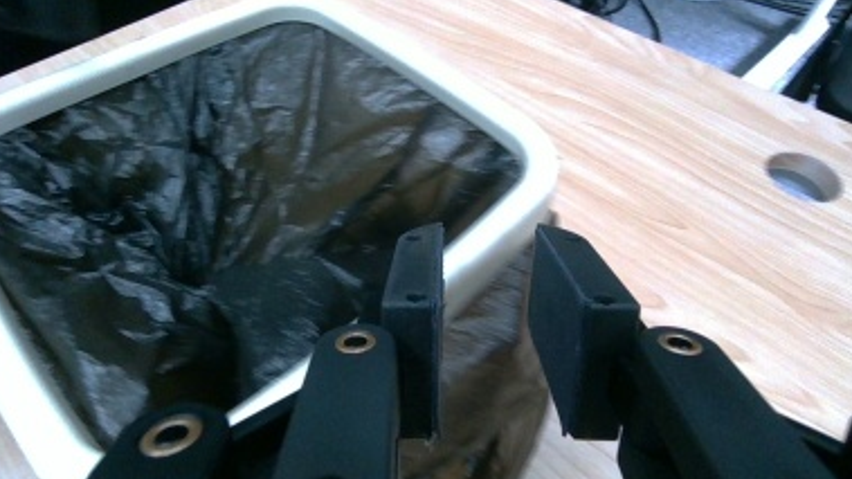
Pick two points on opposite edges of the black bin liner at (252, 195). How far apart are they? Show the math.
Actual size ≈ 14.7 cm
Opposite edges: (23, 323), (430, 97)
Apparent size = √((430 - 23)² + (323 - 97)²) = 466 px
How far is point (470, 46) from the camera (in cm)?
44.6
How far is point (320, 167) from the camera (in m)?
0.184
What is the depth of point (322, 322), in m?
0.151
